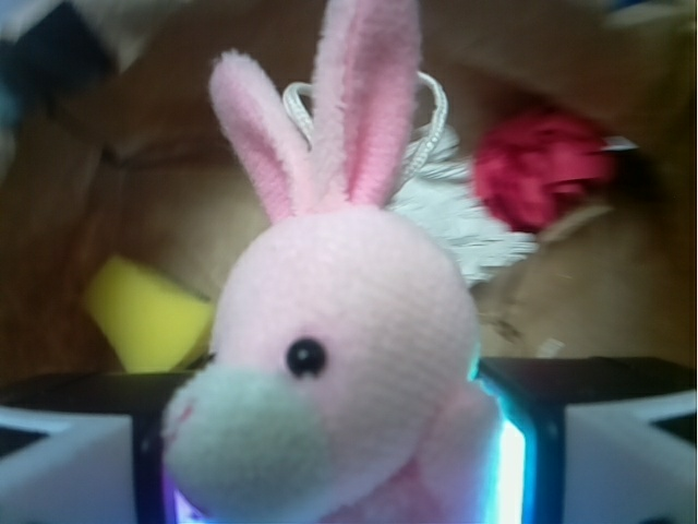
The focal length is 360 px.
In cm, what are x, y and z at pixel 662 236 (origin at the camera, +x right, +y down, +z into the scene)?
(14.7, -1.4, 14.6)

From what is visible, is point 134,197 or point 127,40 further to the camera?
point 134,197

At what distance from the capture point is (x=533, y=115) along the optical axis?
0.450ft

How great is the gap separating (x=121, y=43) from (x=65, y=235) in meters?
0.101

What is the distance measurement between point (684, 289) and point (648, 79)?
99mm

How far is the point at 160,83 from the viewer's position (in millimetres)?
142

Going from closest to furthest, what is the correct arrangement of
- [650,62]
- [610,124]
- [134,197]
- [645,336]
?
[650,62] < [610,124] < [645,336] < [134,197]

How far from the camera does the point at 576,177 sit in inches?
4.88

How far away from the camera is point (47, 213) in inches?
5.72

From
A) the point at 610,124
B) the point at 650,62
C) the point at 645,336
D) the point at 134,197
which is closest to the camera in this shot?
the point at 650,62

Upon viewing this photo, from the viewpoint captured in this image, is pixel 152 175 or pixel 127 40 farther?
pixel 152 175

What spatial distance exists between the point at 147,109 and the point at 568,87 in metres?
0.168

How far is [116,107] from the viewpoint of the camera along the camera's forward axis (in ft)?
0.477

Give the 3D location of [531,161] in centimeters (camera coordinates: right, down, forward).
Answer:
(7.7, -4.1, 13.4)

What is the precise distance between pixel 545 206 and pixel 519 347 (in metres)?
0.064

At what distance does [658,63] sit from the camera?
0.299 feet

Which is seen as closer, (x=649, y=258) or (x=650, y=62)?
(x=650, y=62)

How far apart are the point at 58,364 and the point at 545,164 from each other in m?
0.226

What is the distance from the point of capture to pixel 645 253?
0.151m

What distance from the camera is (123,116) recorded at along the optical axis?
151 millimetres

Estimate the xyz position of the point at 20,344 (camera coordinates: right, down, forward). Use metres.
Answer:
(-0.135, 0.033, 0.145)

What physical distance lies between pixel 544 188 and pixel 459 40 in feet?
0.207

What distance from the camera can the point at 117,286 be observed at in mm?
146
